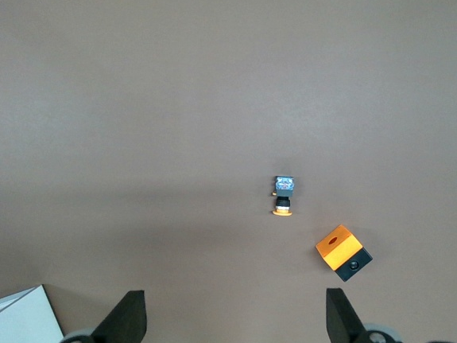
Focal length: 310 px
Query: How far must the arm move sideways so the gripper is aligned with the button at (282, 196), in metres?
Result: Right 0.066 metres.
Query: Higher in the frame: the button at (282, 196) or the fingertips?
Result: The button at (282, 196).
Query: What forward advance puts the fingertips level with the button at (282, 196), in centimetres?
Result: 43.8 centimetres.
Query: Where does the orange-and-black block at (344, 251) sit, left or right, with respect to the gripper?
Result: Right.
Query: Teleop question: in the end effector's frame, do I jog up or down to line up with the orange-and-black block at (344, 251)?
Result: Down.
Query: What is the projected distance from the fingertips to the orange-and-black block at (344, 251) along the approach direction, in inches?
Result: 15.5 inches.
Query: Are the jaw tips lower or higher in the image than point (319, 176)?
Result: Lower.
